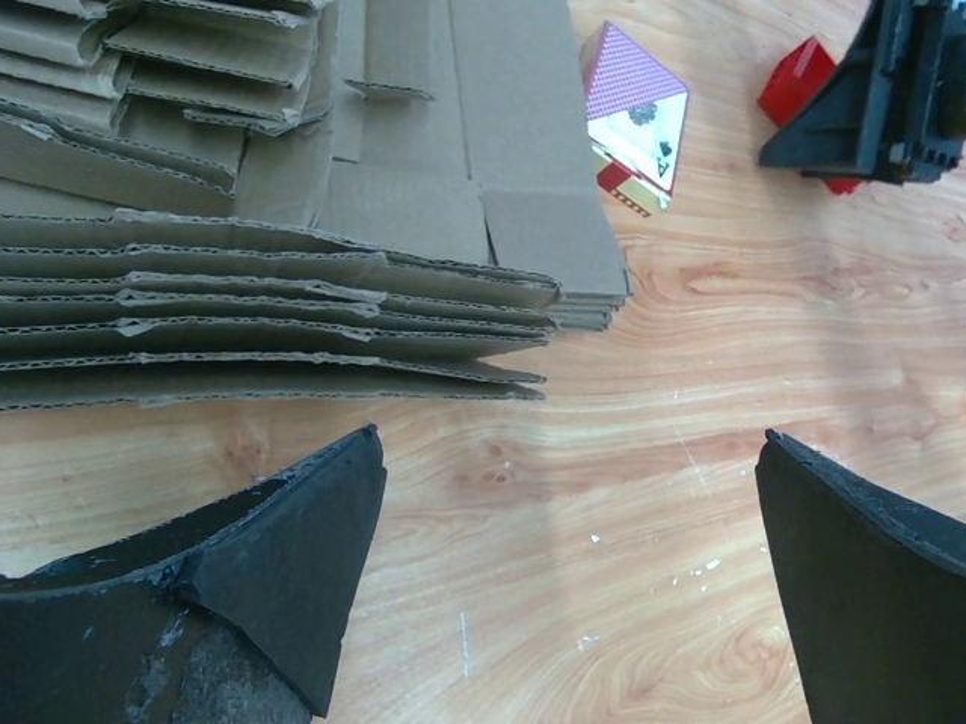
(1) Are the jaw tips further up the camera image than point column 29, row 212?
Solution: No.
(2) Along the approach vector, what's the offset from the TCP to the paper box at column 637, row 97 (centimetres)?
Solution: 25.5 centimetres.
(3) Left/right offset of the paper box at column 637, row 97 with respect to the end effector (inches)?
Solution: Right: 1.3 inches.
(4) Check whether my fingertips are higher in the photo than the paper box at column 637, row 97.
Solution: No.
